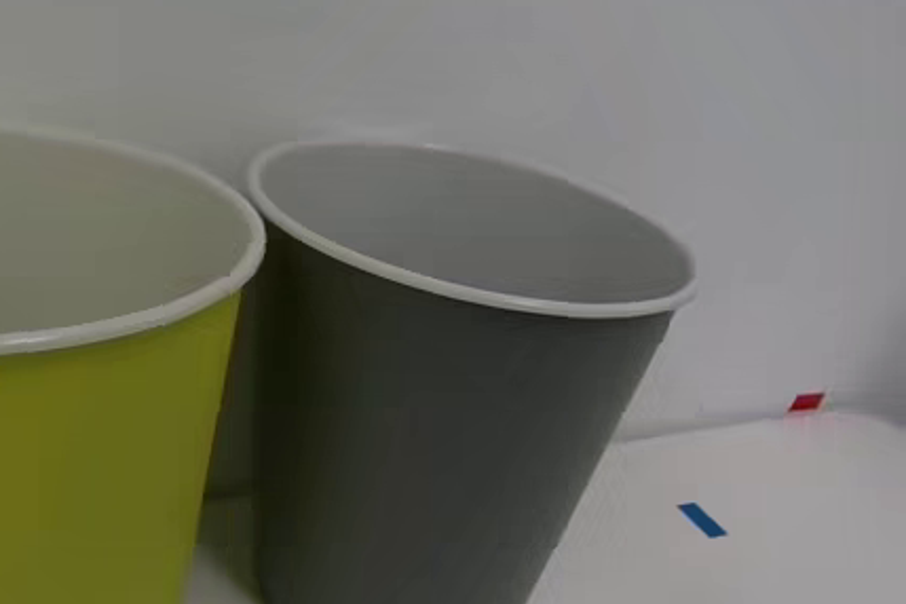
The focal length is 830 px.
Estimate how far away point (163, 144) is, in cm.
40.8
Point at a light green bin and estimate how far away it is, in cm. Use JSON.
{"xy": [39, 433], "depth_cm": 22.9}
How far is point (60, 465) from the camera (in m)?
0.241
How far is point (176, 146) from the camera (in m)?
0.411
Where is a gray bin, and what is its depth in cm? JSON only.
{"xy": [450, 455], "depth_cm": 34.1}
